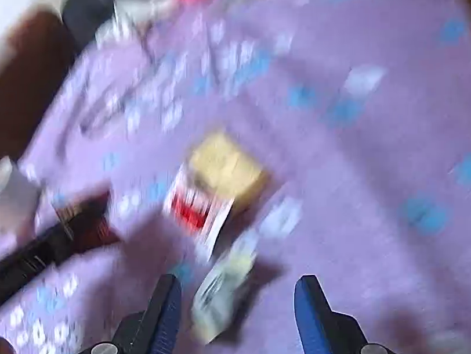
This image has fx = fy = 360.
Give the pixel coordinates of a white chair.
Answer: I don't see the white chair anywhere in the frame.
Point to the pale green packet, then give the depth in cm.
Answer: (224,296), 18.6 centimetres
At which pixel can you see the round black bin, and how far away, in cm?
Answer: I can't find the round black bin in this picture.
